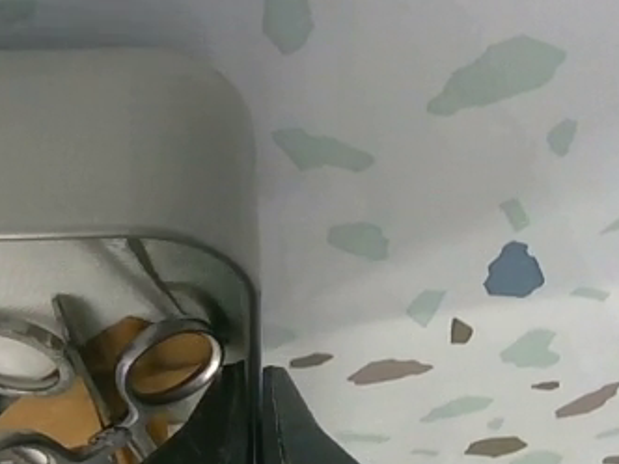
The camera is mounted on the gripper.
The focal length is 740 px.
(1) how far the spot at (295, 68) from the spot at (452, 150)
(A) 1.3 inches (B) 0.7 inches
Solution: A
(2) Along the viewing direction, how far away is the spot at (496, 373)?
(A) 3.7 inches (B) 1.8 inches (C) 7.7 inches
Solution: C
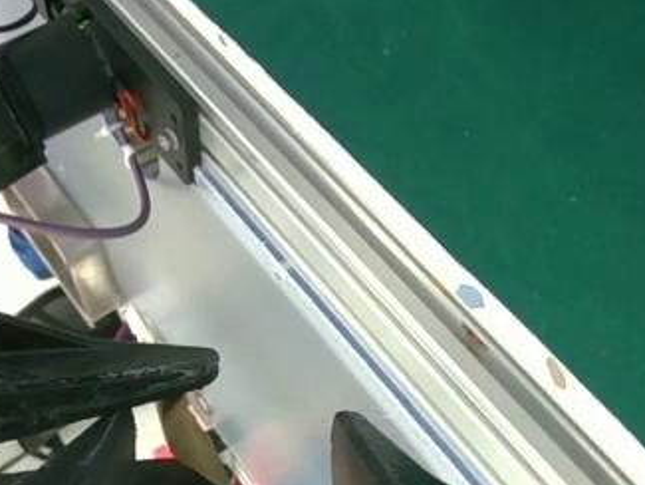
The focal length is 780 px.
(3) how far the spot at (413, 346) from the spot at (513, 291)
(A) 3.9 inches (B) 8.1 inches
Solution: A
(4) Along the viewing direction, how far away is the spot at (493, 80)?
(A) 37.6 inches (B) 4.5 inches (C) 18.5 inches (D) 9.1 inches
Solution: D
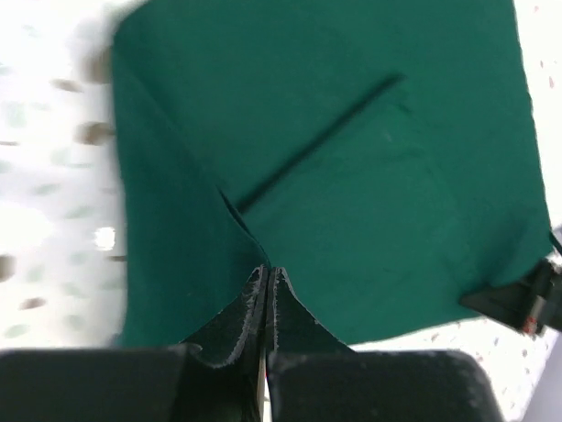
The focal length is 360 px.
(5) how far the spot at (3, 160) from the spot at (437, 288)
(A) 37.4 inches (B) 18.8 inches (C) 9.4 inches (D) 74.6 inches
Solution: B
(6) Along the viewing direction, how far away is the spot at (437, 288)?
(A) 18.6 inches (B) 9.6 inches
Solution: A
